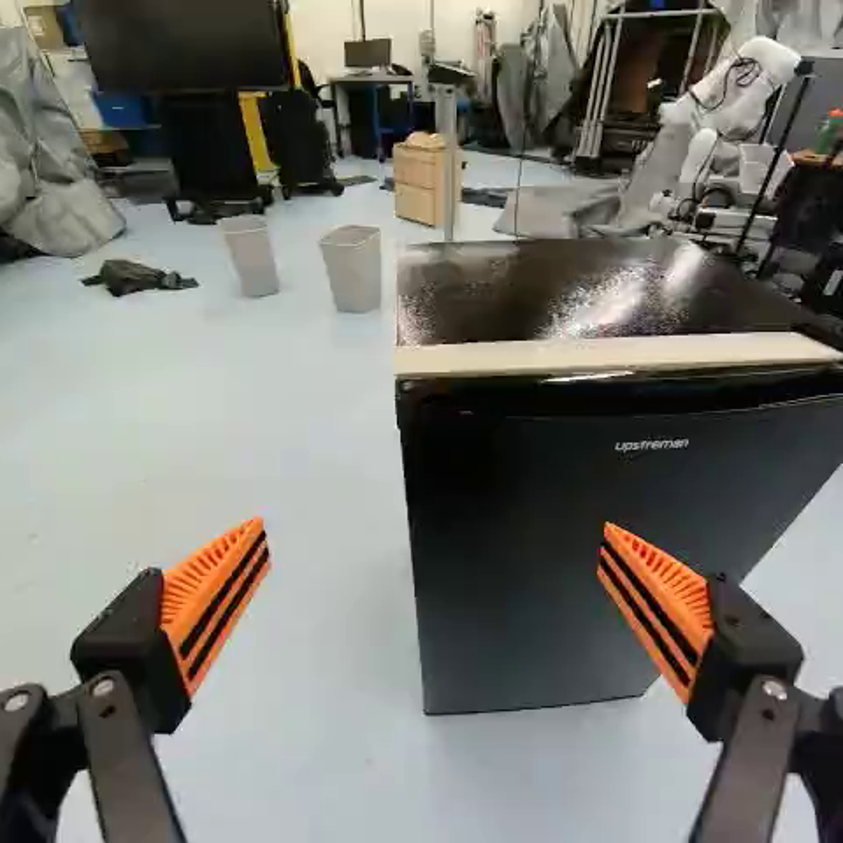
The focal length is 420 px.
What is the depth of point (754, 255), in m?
2.06
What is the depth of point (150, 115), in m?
4.17
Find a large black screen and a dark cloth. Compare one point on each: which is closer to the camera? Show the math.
Large black screen: pixel (188, 44), depth ≈ 281.2 cm
Dark cloth: pixel (137, 278), depth ≈ 253.2 cm
Compare the depths: 253.2 < 281.2
Closer: dark cloth
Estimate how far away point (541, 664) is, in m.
0.72
